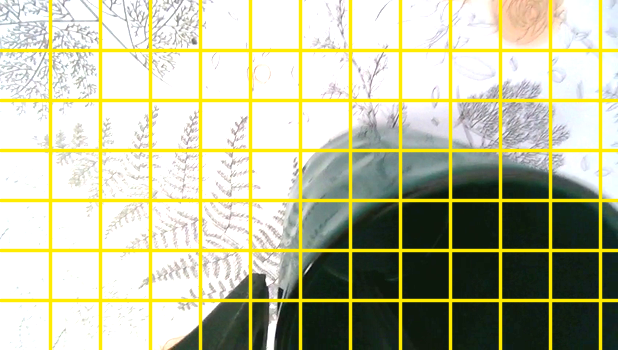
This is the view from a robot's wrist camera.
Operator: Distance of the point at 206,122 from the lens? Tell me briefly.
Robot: Estimated at 135 mm.
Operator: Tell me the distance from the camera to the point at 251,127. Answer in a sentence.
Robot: Its depth is about 137 mm.
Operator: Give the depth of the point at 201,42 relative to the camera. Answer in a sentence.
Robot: The depth is 126 mm.
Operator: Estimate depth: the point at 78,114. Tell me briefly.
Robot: 130 mm or so.
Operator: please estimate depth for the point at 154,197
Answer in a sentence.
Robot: The camera is 143 mm from the point at 154,197.
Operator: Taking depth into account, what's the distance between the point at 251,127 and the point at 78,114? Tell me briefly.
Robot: 72 mm
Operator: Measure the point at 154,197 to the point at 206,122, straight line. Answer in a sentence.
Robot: The distance is about 43 mm.
